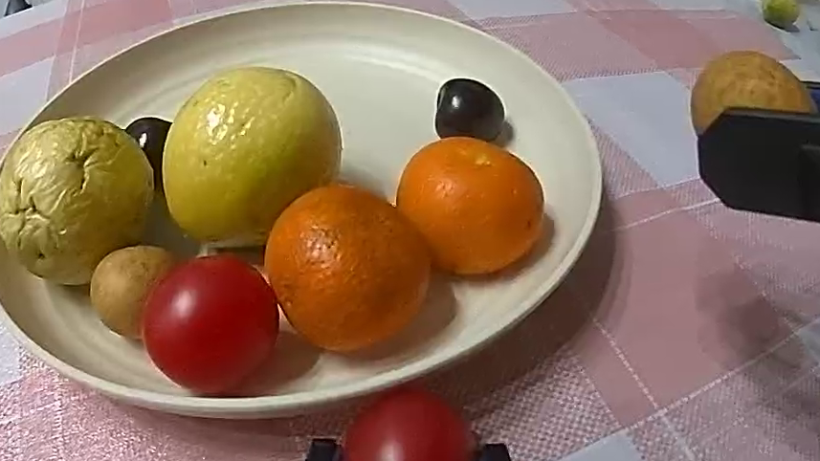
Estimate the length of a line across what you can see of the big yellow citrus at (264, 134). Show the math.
Physical size ~ 5.2 cm
Endpoints: (172, 219), (317, 87)
Size in the image = sqrt((317 - 172)**2 + (219 - 87)**2) = 196 px
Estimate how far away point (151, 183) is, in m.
0.153
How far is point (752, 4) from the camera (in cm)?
62.1
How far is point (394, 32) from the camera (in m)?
0.230
